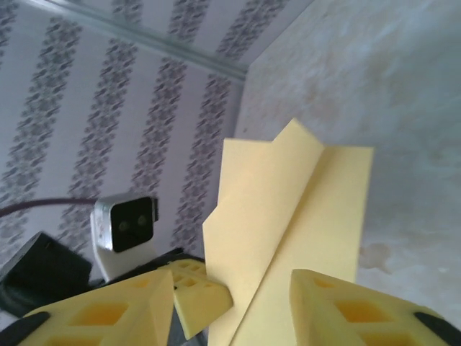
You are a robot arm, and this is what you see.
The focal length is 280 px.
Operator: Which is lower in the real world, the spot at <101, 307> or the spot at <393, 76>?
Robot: the spot at <393, 76>
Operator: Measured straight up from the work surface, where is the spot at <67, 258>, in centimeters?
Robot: 27.1 centimeters
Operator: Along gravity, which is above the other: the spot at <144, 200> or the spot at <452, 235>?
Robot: the spot at <144, 200>
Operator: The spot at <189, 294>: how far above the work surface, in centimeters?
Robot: 18.5 centimeters
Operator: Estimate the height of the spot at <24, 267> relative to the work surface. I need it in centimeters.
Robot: 29.7 centimeters
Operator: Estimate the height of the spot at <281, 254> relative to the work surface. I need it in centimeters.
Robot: 14.7 centimeters
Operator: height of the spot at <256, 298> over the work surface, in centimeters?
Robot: 15.0 centimeters
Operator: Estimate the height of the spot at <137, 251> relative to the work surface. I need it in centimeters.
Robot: 21.6 centimeters
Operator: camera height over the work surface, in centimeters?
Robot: 23.8 centimeters
